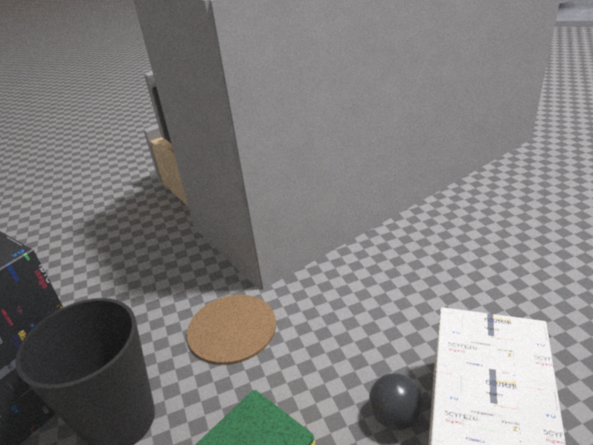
(1) What distance is there between the ball located at (396,401) and the cup located at (81,352)?
Solution: approximately 26.1 cm
(2) Given the coaster located at (231,330) and the cup located at (81,352), return the one closer to the camera.
Solution: the cup
(3) Check which of the ball located at (396,401) and pixel (121,206) is farther from the camera.
Solution: pixel (121,206)
(4) Report the point-to-point distance between pixel (268,355) and the coaster located at (231,330).
Solution: approximately 5.0 cm
(5) For the log: distance between pixel (352,313) and pixel (164,82)?
Solution: approximately 31.3 cm
(6) How far back from the lens is pixel (268,355)?
Solution: approximately 46.2 cm
